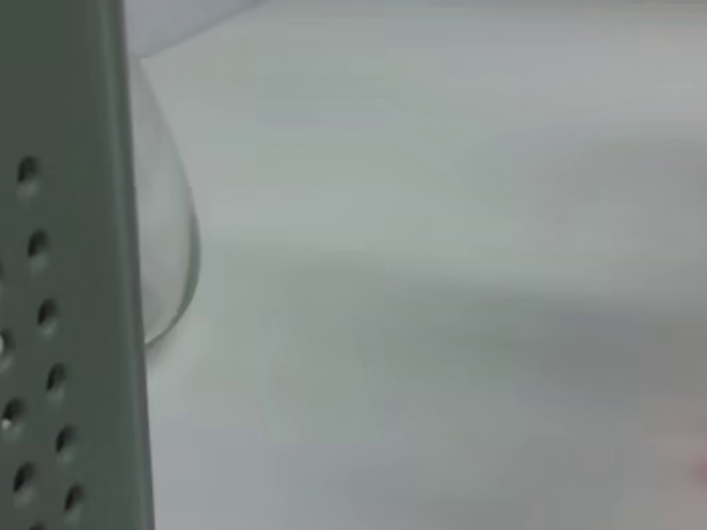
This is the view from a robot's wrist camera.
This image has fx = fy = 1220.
camera-to-surface at (414,155) distance: 50.4 centimeters
the surface at (525,233) distance from lens: 43.1 centimeters
depth to the surface at (527,193): 46.5 centimeters
distance camera to the surface at (193,460): 30.7 centimeters
